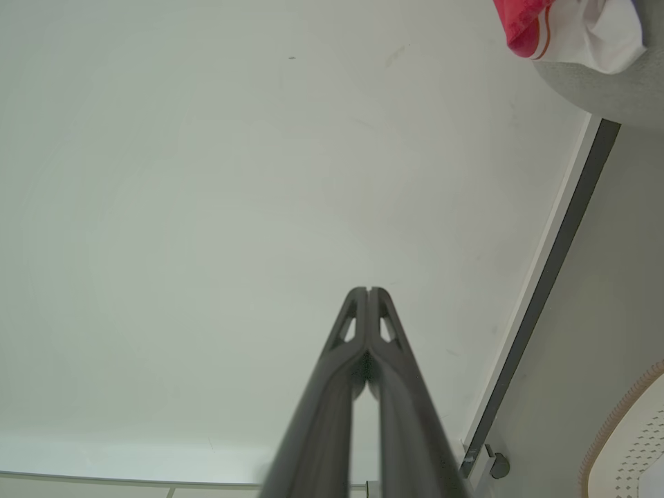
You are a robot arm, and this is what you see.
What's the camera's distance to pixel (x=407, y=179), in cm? About 63.7 cm from the camera.
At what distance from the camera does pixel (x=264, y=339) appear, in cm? It's 83.8 cm away.
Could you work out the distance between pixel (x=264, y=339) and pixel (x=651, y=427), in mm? Estimated: 745 mm.
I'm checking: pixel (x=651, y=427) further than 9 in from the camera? yes
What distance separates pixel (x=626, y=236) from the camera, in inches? About 21.2 in.
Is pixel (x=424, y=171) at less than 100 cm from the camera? yes
